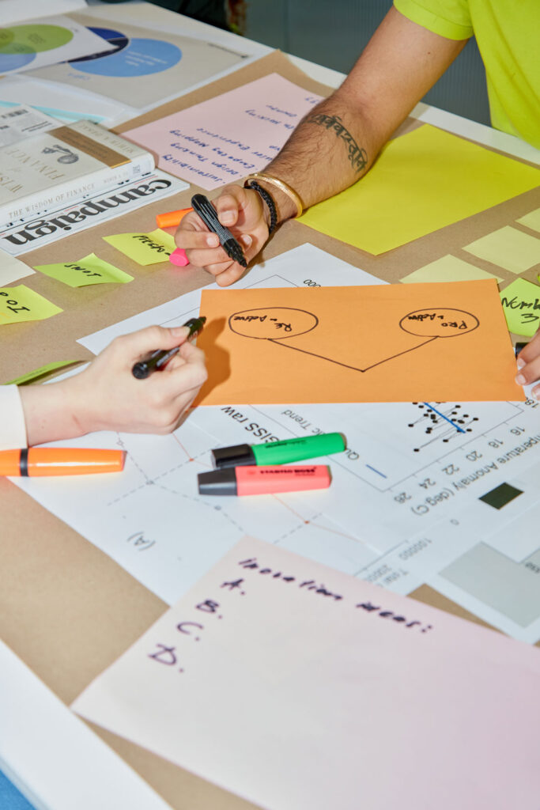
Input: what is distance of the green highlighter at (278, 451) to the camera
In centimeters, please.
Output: Its depth is about 96.4 cm.
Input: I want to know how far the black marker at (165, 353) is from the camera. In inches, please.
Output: The depth is 38.9 in.
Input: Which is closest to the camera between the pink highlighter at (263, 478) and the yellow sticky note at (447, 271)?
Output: The pink highlighter is closest.
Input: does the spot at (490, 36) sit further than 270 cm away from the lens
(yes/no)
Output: no
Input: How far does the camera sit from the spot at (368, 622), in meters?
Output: The spot at (368, 622) sits about 0.852 m away.
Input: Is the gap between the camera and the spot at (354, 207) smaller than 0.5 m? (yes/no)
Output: no
